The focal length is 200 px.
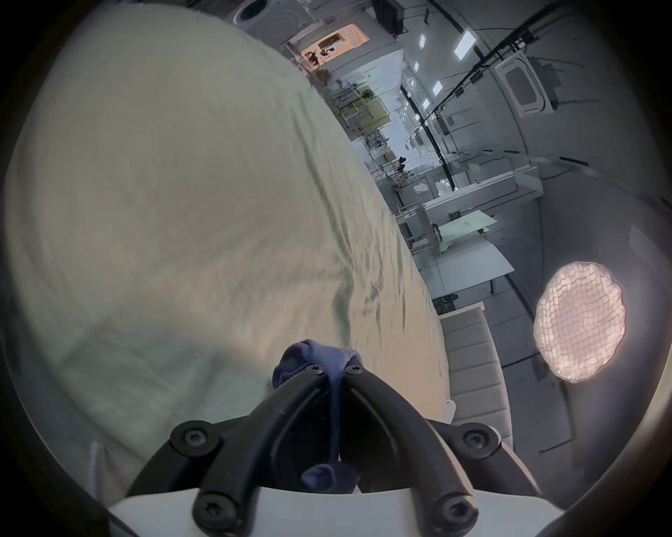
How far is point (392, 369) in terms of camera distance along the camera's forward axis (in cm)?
39.8

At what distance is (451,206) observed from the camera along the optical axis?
521.6cm

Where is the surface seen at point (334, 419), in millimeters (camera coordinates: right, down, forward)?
(-1, 71, 77)

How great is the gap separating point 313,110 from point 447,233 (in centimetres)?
411.4

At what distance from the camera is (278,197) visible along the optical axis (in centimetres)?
25.5

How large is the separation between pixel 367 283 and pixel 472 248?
4018 millimetres

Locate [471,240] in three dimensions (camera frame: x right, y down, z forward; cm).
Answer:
(291.3, -63.1, 366.0)

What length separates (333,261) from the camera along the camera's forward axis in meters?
0.326

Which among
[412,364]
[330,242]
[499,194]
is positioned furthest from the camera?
[499,194]

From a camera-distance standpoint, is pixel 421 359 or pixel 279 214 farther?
pixel 421 359

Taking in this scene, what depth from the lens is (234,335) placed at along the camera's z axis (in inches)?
5.51

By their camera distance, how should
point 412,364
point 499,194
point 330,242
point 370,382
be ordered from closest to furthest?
point 370,382
point 330,242
point 412,364
point 499,194

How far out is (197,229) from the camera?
0.143 metres

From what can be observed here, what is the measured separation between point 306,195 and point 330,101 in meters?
5.798

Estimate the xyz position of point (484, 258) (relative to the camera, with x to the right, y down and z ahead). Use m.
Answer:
(2.622, -0.194, 2.918)

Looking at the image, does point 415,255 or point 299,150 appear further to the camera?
point 415,255

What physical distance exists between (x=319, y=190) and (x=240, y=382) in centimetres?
35.3

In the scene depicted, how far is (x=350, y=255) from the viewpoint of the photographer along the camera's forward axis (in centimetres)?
39.6

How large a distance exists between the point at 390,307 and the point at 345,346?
0.271 metres

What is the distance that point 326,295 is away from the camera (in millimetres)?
277

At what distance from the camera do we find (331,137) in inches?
24.91

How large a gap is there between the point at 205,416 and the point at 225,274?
0.114m

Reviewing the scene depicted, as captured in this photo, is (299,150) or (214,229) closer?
(214,229)
